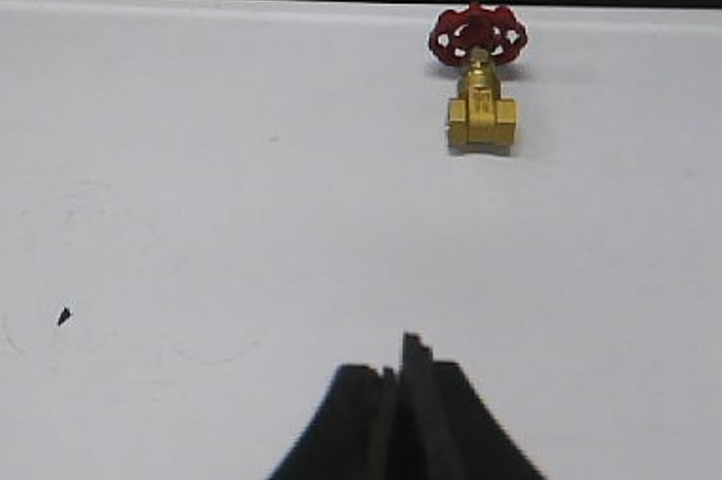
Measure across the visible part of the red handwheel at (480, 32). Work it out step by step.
Actual span ≈ 4.9 cm
Endpoints: (431, 35), (523, 31)
Span in the image = √((523 - 431)² + (35 - 31)²) = 92 px
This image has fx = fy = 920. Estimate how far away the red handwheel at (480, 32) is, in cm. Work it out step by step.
Distance from the camera = focal length × actual span / span in the image = 920 × 4.9 / 92 = 49.0 cm
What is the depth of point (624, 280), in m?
0.42
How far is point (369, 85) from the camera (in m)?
0.51
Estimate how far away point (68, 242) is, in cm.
43.2
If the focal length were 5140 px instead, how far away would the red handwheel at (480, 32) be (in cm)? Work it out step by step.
Distance from the camera = focal length × actual span / span in the image = 5140 × 4.9 / 92 = 273.8 cm
